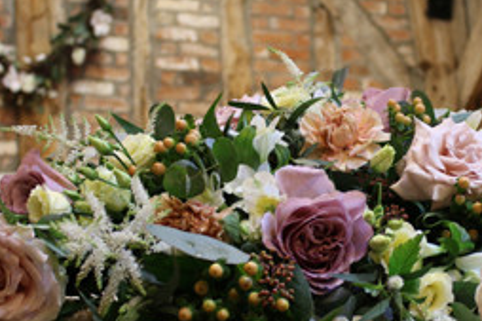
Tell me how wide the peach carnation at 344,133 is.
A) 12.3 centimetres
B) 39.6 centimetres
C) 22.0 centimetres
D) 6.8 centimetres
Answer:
D) 6.8 centimetres
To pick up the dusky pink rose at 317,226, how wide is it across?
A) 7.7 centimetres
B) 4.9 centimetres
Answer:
A) 7.7 centimetres
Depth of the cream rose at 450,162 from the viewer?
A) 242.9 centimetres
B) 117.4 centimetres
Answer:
B) 117.4 centimetres
